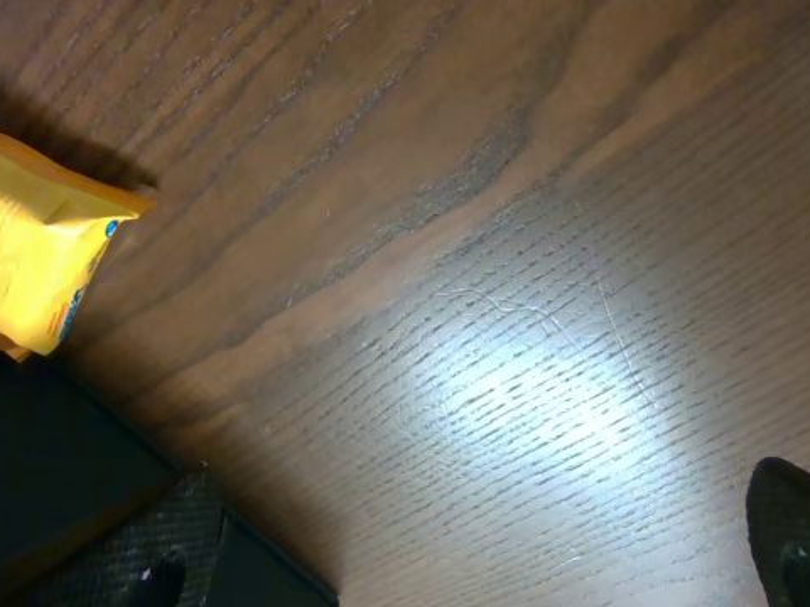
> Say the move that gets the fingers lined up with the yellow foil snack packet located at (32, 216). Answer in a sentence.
Move 4.7in left and 1.2in up to align with the yellow foil snack packet located at (32, 216).
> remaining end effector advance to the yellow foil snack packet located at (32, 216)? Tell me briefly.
About 2.8in, forward only.
